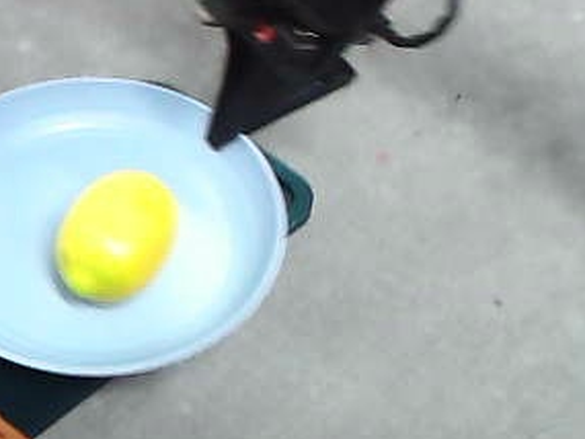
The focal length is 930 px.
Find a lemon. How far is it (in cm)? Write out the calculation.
Location: (118, 228)
Edges: (69, 207), (163, 263)
Apparent size = √((163 - 69)² + (263 - 207)²) = 109 px
Actual size ≈ 6.1 cm
Depth = focal length · actual size / apparent size = 930 · 6.1 / 109 = 52.0 cm
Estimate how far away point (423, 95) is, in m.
0.68
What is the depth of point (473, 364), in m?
0.54
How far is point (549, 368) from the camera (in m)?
0.54
